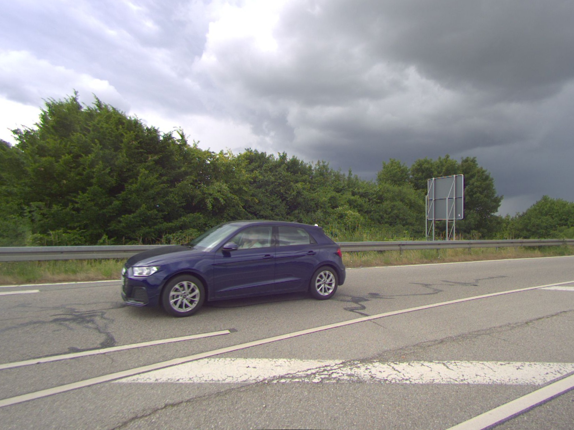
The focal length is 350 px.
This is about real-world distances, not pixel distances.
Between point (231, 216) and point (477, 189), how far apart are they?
77.1ft

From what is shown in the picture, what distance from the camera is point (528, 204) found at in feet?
141

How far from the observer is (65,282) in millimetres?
7467

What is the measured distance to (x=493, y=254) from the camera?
14.7 metres

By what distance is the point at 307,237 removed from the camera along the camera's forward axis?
22.8 feet

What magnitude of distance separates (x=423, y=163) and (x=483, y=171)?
534 centimetres

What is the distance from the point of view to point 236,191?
20220mm

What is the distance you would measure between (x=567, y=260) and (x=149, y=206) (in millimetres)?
17608

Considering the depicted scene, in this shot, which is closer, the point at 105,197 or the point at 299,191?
the point at 105,197

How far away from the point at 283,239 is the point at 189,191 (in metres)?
12.1

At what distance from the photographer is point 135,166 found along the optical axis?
572 inches

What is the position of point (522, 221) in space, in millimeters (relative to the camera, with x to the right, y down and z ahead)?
(24356, 609, 36078)

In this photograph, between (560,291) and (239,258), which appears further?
(560,291)

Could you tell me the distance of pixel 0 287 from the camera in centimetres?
694

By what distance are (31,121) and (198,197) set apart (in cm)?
838

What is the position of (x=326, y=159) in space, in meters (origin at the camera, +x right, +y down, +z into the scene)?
(3.31, -4.46, 29.61)

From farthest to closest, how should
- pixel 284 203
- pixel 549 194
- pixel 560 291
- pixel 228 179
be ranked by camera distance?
1. pixel 549 194
2. pixel 284 203
3. pixel 228 179
4. pixel 560 291

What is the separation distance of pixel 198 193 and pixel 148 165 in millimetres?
2514

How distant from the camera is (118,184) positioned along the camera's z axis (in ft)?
50.9

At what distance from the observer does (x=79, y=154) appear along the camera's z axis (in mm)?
14594

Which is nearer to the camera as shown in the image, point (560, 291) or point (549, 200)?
point (560, 291)

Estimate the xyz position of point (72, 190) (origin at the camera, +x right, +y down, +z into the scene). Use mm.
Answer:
(-8647, -959, 14410)

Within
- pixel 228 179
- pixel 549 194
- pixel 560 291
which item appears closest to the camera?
pixel 560 291
